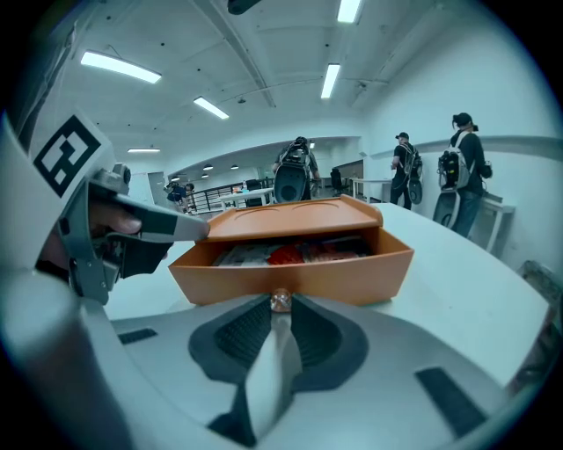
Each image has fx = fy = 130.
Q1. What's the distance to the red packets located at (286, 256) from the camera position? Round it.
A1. 15 centimeters

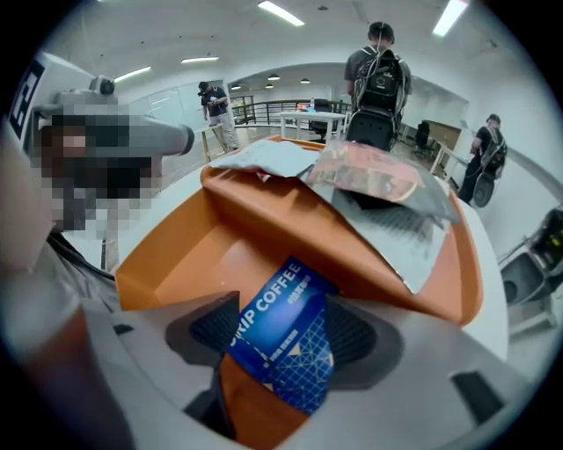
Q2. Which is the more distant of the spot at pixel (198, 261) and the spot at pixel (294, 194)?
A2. the spot at pixel (198, 261)

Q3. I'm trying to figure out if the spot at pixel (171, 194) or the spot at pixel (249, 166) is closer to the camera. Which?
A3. the spot at pixel (249, 166)

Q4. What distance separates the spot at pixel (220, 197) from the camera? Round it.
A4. 12 centimeters

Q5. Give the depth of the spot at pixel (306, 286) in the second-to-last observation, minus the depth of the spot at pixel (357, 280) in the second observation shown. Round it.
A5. 4 centimeters

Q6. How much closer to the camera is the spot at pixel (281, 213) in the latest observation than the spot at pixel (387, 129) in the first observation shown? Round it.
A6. 214 centimeters

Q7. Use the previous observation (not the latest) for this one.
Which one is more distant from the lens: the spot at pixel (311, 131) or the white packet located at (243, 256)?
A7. the spot at pixel (311, 131)

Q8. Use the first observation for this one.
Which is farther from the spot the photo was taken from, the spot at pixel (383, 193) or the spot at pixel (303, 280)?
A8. the spot at pixel (383, 193)

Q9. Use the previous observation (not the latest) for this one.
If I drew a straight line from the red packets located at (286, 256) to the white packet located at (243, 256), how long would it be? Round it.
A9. 5 centimeters

